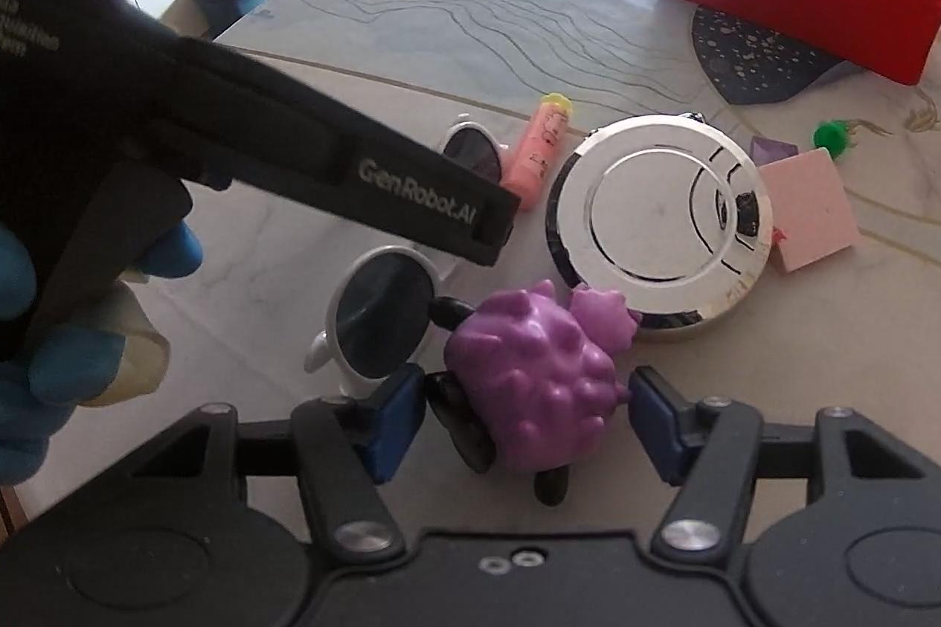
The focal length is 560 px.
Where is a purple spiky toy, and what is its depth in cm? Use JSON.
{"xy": [535, 373], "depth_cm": 12.2}
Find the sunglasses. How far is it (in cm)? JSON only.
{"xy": [386, 321], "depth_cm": 15.6}
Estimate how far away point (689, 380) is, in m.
0.17
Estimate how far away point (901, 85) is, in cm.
26.6
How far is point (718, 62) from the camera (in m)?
0.28
